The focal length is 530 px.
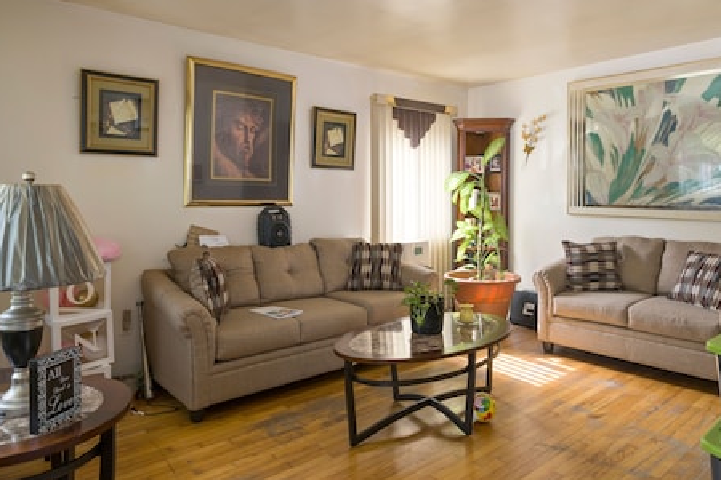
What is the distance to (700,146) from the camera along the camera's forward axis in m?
4.25

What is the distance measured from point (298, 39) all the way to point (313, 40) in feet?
0.38

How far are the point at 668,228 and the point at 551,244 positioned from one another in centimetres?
110

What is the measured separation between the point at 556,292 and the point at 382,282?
1444 mm

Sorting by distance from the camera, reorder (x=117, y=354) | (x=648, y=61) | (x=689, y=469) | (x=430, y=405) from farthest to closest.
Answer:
(x=648, y=61) > (x=117, y=354) > (x=430, y=405) > (x=689, y=469)

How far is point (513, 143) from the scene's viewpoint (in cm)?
560

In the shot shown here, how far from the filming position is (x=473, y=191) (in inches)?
209

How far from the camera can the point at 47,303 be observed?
3.18m

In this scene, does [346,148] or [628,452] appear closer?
[628,452]

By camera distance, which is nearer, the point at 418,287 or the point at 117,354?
the point at 418,287

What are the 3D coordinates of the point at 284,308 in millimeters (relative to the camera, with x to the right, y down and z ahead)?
(-534, 474, 3770)

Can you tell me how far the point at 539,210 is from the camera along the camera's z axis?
5.42 m

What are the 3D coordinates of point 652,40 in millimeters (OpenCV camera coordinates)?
(2336, -1595, 4134)

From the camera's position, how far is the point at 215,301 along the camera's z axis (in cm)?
343

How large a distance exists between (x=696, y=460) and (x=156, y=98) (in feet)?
12.8

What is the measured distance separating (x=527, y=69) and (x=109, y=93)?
3719 mm

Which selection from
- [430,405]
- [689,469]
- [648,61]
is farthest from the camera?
[648,61]

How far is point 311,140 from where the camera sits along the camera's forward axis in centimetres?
467

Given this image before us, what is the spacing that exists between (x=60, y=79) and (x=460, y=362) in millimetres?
3367

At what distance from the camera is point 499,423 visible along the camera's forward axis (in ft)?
10.1

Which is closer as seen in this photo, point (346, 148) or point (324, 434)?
point (324, 434)

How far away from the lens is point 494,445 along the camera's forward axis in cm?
281

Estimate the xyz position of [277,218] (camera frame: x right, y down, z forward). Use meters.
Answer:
(-0.67, -0.18, 4.35)
